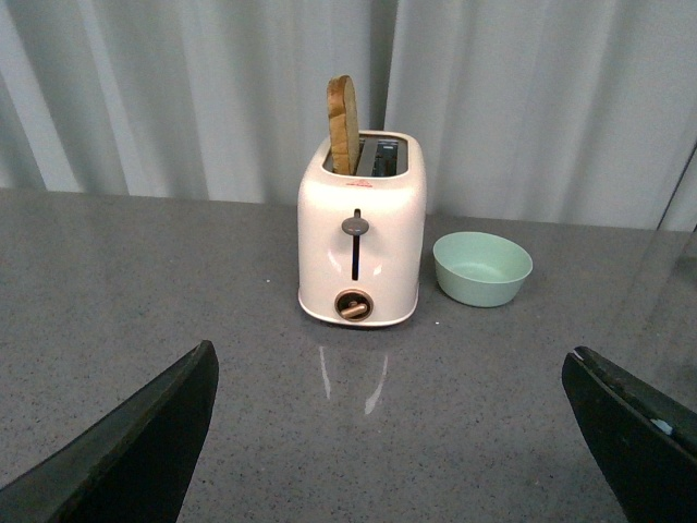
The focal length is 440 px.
* **the mint-green bowl width (real) (mm):** 113
* **estimated depth of the cream two-slot toaster (mm):** 387
* **the cream two-slot toaster_width (mm):** 121
* **the mint-green bowl z-depth (mm):** 584
